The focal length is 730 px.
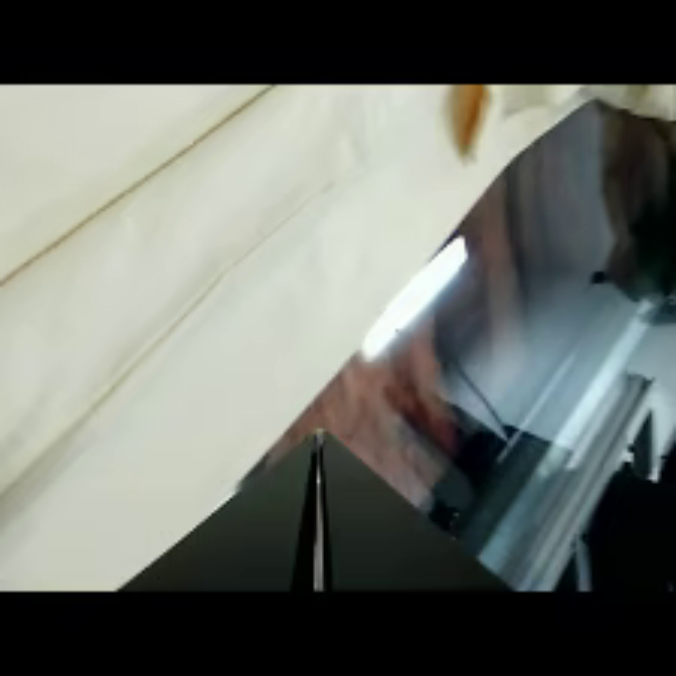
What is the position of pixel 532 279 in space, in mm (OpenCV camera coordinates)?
(173, -56, 575)

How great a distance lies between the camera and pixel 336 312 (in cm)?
38.2

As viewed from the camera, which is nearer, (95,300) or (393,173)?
(95,300)

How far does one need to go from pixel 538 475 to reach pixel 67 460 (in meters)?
0.473

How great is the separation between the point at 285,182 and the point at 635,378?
24.65 inches

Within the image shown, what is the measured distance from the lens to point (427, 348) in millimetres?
467

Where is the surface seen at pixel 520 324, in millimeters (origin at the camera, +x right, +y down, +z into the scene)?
(162, -20, 571)

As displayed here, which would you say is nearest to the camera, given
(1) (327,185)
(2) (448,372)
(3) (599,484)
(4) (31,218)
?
(4) (31,218)

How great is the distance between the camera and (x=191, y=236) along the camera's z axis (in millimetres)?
299

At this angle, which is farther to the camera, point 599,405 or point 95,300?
point 599,405

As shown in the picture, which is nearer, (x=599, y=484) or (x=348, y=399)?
(x=348, y=399)

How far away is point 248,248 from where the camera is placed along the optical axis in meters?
0.325

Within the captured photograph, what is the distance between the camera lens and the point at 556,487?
0.674m

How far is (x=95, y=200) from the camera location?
262 millimetres

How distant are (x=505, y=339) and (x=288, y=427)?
0.249m

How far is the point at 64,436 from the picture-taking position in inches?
10.52

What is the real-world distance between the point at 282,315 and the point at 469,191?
187 millimetres

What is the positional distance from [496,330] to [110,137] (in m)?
0.352

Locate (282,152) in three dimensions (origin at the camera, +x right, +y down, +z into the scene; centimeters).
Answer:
(-1.5, -9.0, 33.2)

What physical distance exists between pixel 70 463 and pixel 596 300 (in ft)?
1.854

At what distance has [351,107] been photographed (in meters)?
0.363

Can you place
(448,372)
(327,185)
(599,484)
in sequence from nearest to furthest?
(327,185) < (448,372) < (599,484)

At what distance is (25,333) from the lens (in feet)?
0.819
